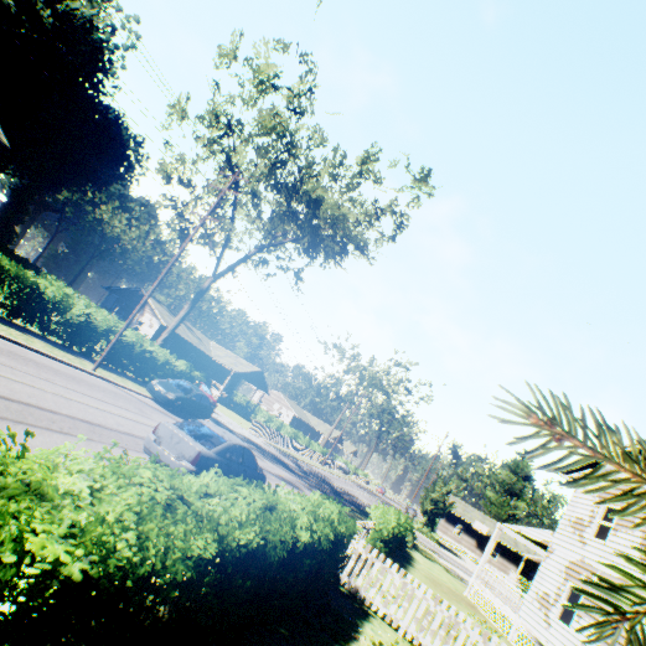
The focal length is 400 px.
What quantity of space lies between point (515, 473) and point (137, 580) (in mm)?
77817

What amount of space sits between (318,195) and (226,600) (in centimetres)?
2298

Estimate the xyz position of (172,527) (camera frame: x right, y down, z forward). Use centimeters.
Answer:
(-119, 162, 300)

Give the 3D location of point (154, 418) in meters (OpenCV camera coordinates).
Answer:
(-7.04, 3.98, 15.93)

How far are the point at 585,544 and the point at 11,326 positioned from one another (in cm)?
2512

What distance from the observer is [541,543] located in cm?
1979

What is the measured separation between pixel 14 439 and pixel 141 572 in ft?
4.12

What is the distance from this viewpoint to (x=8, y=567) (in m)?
1.76

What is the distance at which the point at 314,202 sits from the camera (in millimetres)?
26770

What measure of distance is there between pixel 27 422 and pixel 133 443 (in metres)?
3.46

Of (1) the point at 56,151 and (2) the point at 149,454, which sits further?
(1) the point at 56,151

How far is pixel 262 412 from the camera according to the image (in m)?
65.5

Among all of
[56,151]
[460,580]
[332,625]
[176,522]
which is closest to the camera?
[176,522]

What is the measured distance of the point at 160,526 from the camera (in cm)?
293

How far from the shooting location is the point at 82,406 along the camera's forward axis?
11.3 metres

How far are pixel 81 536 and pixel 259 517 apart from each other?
2.89 m

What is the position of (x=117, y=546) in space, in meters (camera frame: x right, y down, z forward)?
(-1.35, 1.46, 2.45)

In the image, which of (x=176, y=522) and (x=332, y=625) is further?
(x=332, y=625)

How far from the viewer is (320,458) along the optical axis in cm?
5784

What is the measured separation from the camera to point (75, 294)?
3643 centimetres

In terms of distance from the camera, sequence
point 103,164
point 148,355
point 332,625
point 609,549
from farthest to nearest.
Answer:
point 103,164, point 148,355, point 609,549, point 332,625

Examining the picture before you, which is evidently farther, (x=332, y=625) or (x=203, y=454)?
(x=203, y=454)

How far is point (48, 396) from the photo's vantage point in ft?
33.5
